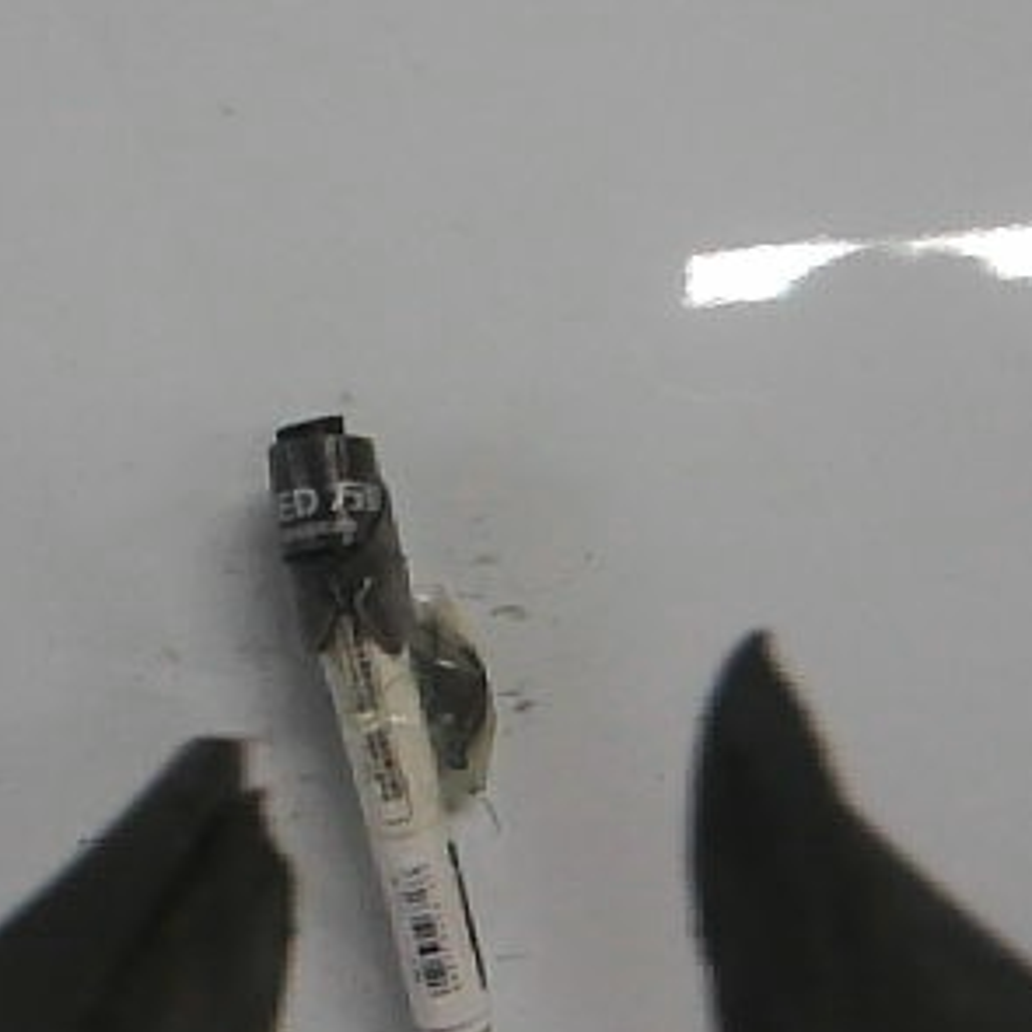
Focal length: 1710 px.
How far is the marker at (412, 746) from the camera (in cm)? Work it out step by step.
Actual size ≈ 11.6 cm
Edge pixels: (318, 421), (492, 1022)
Size in the image = √((492 - 318)² + (1022 - 421)²) = 626 px
Depth = focal length × actual size / size in the image = 1710 × 11.6 / 626 = 31.7 cm
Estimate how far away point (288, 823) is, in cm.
33.6
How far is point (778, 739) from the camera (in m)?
0.110
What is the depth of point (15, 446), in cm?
33.3
